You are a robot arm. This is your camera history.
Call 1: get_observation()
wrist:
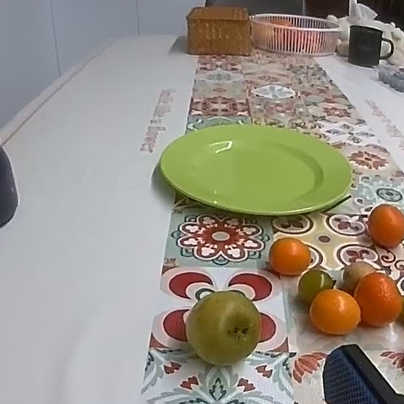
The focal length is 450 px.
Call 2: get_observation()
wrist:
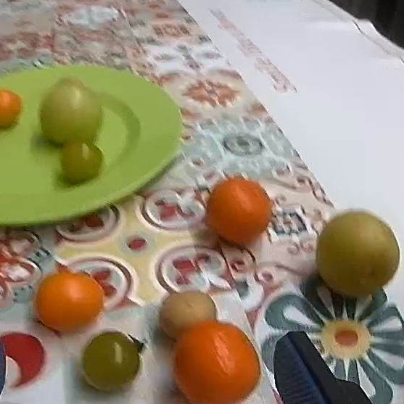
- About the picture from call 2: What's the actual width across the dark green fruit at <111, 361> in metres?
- 0.027 meters.
